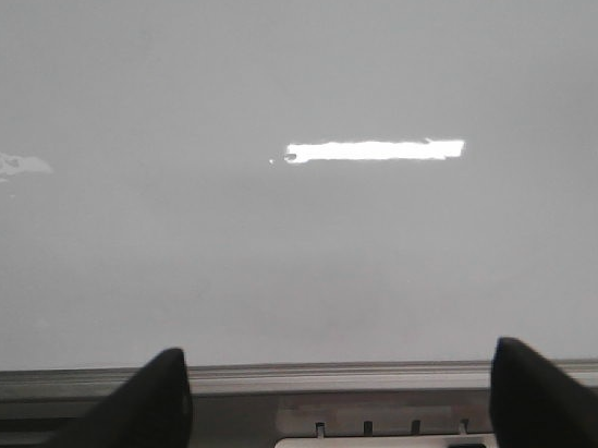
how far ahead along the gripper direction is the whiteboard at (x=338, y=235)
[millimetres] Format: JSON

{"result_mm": 208}

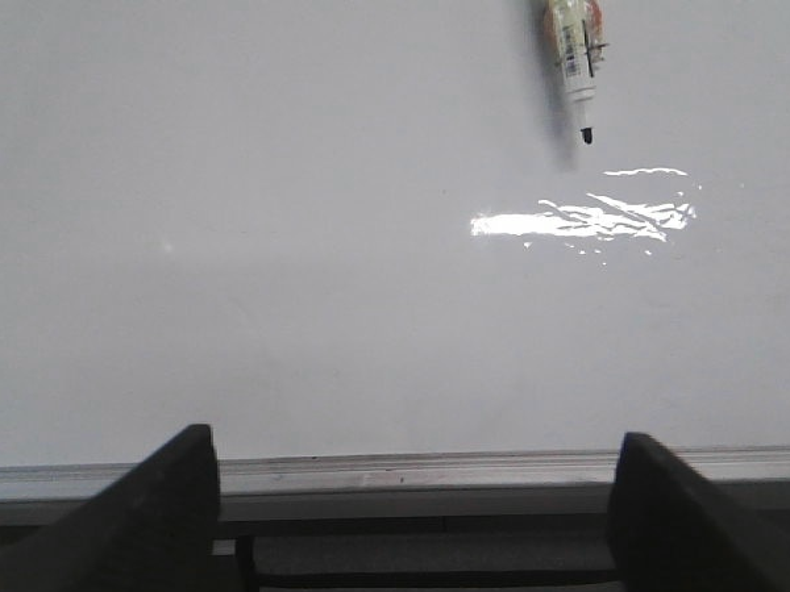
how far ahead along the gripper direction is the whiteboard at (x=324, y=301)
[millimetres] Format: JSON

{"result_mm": 227}

